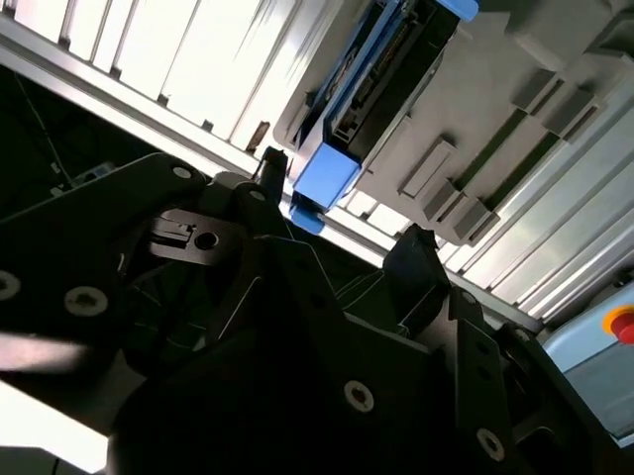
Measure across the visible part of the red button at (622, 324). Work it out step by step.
Real span ≈ 2.7 cm
Edges: (622, 314), (622, 342)
Span in pixels = 342 − 314 = 28 px
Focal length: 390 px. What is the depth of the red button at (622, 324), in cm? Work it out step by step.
Depth = focal length × real span / span in pixels = 390 × 2.7 / 28 = 37.6 cm
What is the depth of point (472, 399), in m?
0.075
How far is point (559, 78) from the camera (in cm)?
27.4
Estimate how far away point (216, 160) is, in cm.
34.1
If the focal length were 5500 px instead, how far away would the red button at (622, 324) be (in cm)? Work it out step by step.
Depth = focal length × real span / span in pixels = 5500 × 2.7 / 28 = 530.4 cm
